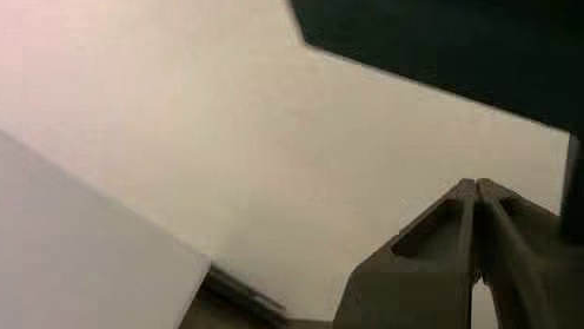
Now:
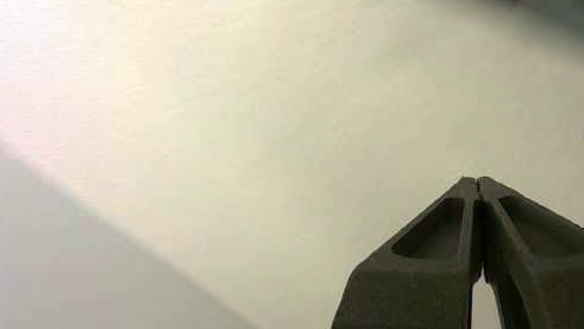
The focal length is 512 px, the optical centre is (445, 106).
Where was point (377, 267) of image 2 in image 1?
on the gripper
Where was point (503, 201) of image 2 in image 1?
on the gripper
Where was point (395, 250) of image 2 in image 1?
on the gripper
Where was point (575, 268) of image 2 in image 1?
on the gripper
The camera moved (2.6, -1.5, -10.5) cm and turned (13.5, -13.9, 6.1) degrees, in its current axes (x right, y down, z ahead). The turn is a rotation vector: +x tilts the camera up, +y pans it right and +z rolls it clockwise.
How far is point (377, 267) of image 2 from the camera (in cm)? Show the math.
In image 1: it moves with the camera, so can't triangulate
Depth by eye ~ 8.4 cm
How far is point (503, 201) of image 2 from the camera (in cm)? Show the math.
In image 1: it moves with the camera, so can't triangulate
Depth by eye ~ 11.7 cm
